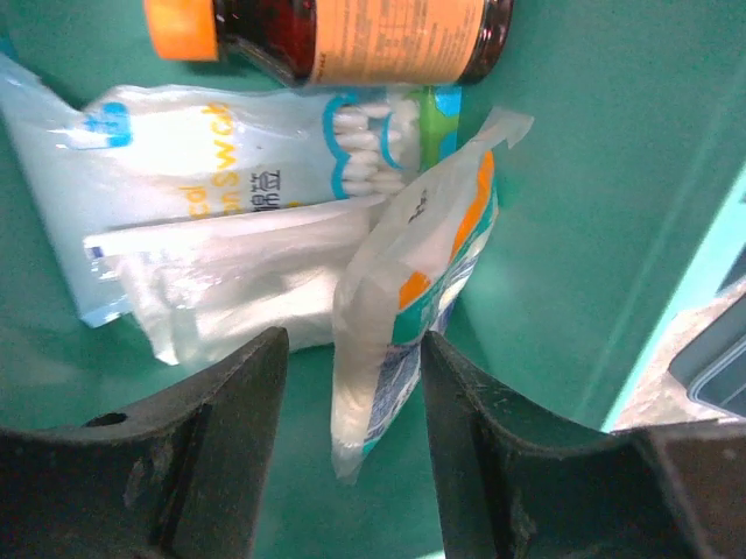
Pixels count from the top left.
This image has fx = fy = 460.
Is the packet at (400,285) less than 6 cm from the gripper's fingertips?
Yep.

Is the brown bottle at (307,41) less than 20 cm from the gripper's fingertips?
Yep.

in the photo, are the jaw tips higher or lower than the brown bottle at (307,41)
Lower.

